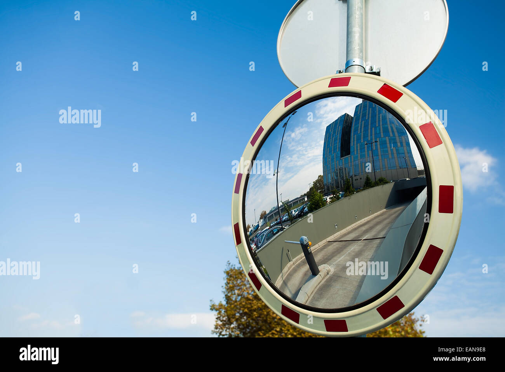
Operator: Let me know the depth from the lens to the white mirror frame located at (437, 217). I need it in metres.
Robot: 1.074 m.
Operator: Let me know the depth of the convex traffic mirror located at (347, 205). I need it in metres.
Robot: 1.268 m.
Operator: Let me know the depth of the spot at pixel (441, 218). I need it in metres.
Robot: 1.070 m.
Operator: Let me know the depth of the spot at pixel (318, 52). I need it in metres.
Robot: 1.846 m.
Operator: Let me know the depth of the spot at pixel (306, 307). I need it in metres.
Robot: 1.261 m.
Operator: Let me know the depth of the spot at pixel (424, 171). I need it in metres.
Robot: 1.129 m.
